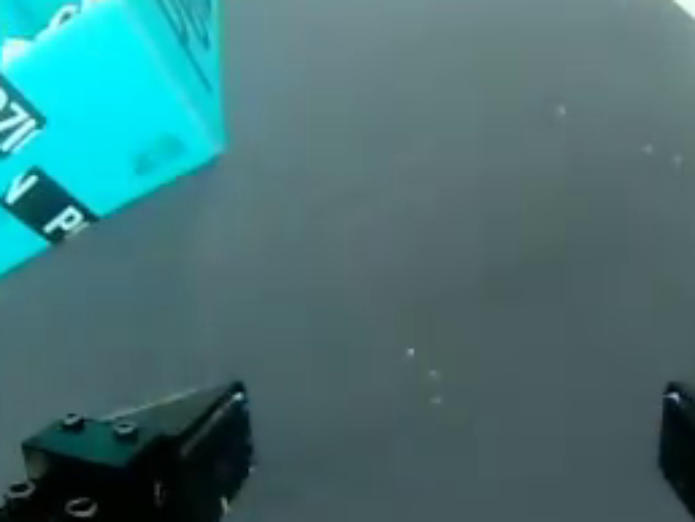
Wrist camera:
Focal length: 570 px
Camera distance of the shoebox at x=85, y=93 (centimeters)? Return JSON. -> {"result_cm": 36.0}
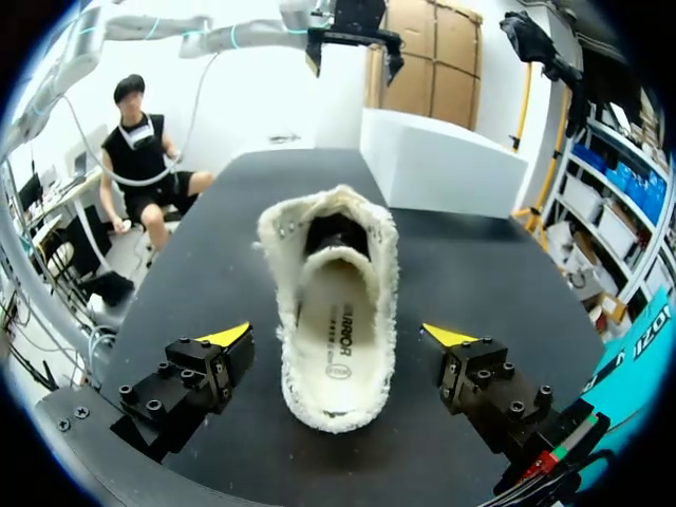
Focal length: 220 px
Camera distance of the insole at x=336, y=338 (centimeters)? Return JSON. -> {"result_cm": 15.7}
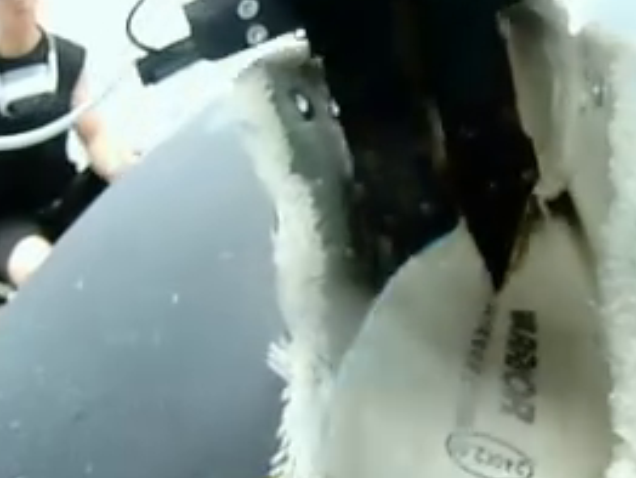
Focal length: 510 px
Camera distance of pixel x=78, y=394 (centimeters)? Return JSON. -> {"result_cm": 18.7}
